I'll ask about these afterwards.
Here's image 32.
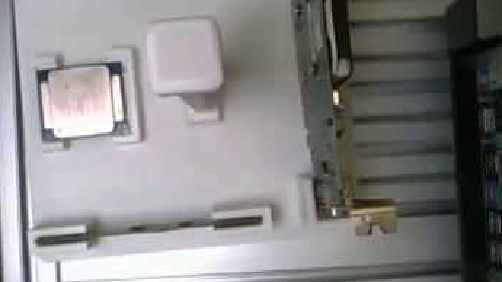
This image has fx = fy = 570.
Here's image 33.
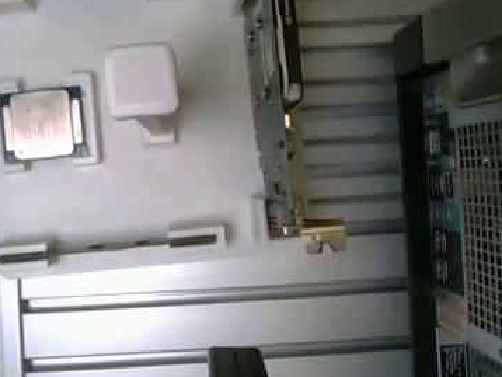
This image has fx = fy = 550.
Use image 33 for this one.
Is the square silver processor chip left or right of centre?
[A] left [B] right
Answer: A
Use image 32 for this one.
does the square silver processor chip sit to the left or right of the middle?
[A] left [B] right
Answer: A
